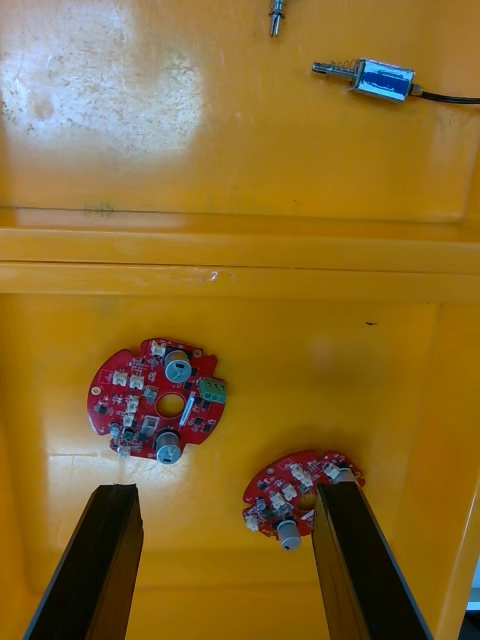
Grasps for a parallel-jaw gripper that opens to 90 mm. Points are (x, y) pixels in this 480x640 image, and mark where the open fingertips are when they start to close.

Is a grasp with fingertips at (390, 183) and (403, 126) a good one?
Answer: No

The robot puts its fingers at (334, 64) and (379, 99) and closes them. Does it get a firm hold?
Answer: No

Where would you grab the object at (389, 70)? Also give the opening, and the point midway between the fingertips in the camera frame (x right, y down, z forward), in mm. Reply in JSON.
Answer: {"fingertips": [[347, 115], [366, 42]], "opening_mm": 38, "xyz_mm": [71, -129, 218]}

